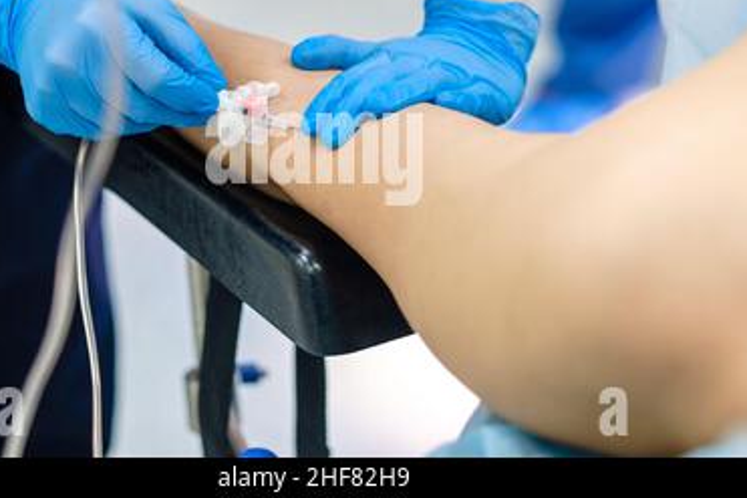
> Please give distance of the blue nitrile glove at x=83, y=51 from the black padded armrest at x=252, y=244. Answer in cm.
It's about 16.6 centimetres.
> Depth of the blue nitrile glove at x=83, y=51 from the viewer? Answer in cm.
Close to 115.9 centimetres.
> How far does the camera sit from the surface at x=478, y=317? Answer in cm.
That's 101.9 centimetres.
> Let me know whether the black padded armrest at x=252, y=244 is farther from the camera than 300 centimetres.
Nope.
